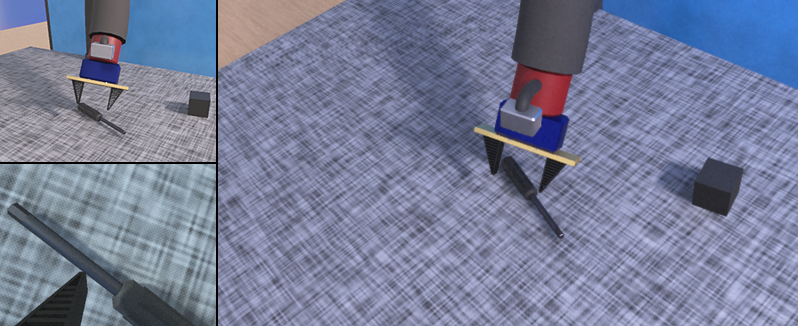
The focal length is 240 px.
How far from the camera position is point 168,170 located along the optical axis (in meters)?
0.144

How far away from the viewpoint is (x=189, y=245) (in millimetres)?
144

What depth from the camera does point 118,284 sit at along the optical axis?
12.9 cm

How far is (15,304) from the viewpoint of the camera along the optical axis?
0.454 feet

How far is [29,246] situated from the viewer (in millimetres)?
139

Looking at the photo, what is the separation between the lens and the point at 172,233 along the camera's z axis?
143 millimetres

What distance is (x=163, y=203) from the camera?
14.4 cm

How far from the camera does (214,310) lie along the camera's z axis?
0.470 ft
